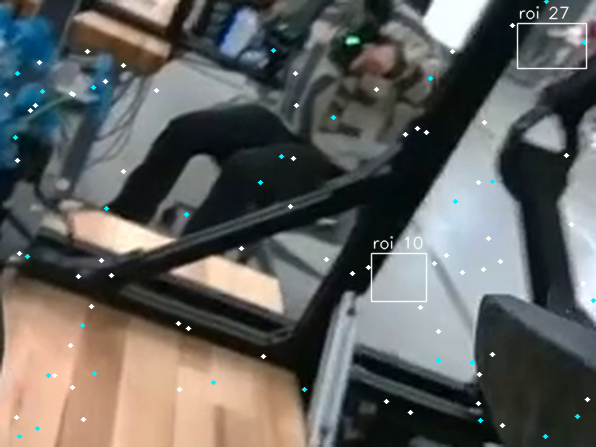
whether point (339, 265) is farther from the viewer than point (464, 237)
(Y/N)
N

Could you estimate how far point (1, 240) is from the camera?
About 69.7 centimeters from the camera.

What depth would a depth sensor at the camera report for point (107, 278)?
About 73.4 centimeters.

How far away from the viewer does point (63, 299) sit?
I'd say 71.1 centimeters.

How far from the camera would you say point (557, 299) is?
The depth is 76.1 centimeters.

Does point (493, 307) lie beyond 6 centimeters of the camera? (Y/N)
Y

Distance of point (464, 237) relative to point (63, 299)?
The distance is about 346.9 centimeters.

